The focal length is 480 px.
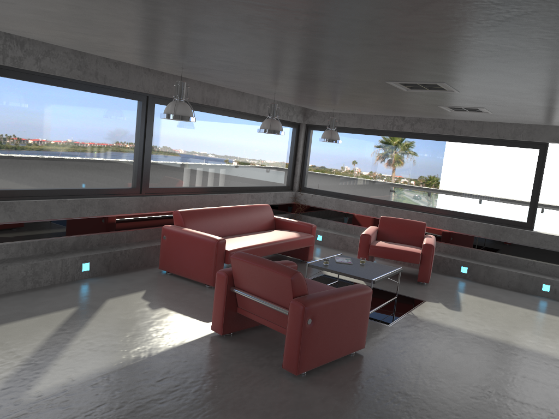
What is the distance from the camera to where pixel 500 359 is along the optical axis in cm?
497

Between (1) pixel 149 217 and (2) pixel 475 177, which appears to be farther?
(2) pixel 475 177

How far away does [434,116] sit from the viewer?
757 centimetres

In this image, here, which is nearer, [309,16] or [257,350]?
[309,16]

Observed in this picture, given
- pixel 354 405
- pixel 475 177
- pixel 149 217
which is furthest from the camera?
pixel 475 177

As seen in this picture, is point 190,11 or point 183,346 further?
point 183,346

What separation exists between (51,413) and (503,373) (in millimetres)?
3942

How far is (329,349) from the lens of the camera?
4.31 meters

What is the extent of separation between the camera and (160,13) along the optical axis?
2.98 m

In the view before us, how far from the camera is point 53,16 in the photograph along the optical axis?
339cm

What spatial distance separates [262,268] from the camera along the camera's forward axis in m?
4.30

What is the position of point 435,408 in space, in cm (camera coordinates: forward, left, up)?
(383, -124, -158)

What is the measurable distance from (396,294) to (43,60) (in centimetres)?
545

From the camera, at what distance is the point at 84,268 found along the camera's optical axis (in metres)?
6.09

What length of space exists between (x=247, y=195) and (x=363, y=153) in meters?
2.60

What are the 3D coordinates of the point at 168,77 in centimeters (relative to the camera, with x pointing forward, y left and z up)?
(714, 163, 195)

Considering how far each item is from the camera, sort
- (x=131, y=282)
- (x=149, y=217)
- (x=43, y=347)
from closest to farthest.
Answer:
(x=43, y=347) → (x=131, y=282) → (x=149, y=217)

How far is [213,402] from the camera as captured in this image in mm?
3571

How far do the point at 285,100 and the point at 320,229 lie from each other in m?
3.39

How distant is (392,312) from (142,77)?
15.2 ft

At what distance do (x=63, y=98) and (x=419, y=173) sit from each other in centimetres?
636

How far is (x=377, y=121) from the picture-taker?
955 centimetres

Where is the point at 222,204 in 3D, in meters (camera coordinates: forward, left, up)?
(8.65, 1.01, 0.09)
